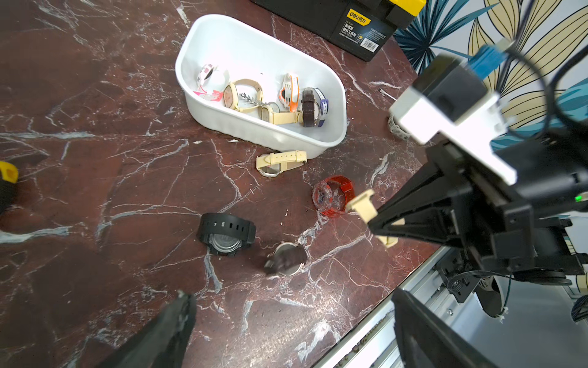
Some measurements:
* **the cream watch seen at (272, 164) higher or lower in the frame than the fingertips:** higher
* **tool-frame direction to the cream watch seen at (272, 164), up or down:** down
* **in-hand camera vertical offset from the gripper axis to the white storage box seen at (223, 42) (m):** 0.127 up
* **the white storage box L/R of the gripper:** left
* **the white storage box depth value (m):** 0.327
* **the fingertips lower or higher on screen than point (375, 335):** higher
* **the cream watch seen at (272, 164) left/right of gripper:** left
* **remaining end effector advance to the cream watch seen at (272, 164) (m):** 0.212
